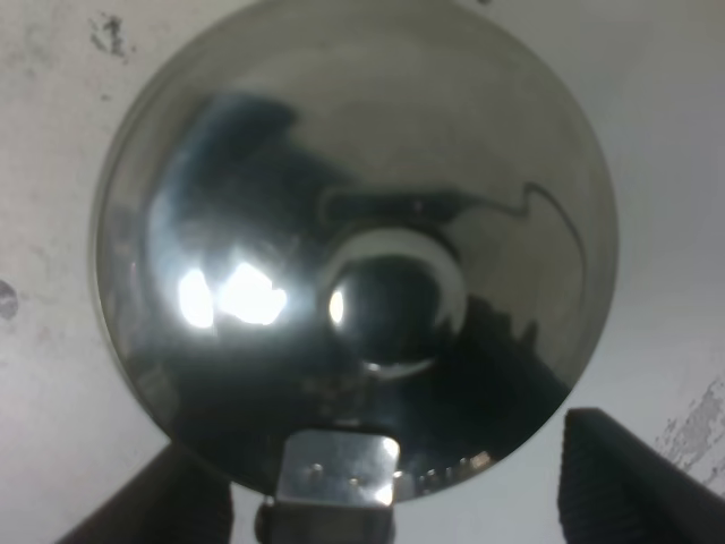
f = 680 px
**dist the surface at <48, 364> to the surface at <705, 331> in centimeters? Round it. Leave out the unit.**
18

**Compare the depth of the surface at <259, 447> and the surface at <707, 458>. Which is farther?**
surface at <707, 458>

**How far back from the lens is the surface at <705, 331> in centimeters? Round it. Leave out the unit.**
20

